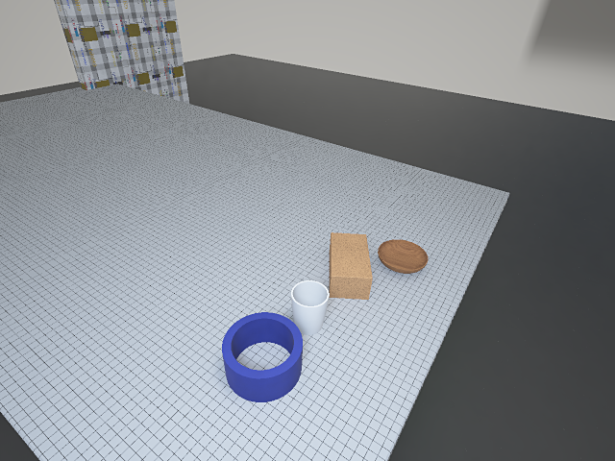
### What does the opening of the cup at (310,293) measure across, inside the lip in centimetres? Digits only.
5

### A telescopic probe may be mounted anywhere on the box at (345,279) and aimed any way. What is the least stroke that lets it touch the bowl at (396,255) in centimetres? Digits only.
2

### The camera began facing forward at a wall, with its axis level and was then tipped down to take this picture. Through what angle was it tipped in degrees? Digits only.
35

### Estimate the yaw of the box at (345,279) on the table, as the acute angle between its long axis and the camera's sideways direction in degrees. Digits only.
87

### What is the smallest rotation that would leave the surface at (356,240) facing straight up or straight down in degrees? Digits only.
0

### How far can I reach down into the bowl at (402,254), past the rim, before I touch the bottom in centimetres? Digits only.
2

